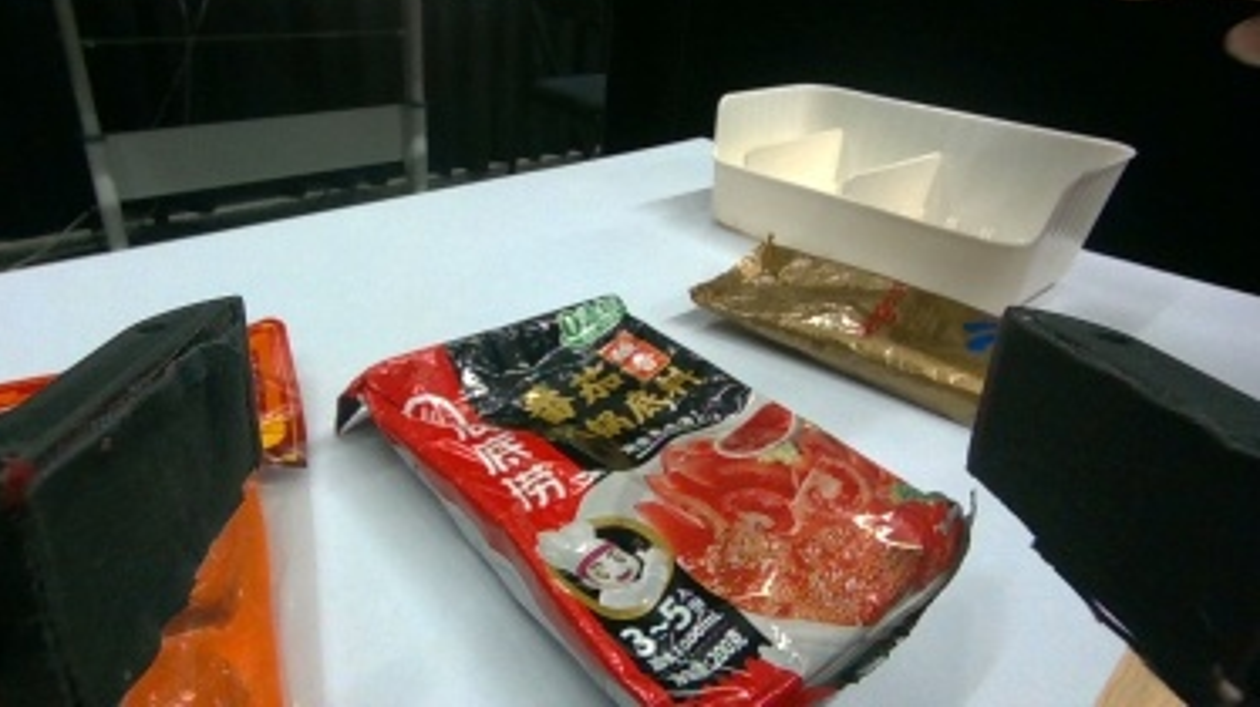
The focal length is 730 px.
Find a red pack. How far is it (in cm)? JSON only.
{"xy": [715, 550], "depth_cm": 21.5}
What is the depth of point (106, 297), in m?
0.41
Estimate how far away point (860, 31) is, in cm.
106.1
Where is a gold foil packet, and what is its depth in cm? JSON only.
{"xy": [894, 334], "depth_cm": 36.6}
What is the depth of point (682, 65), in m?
1.51
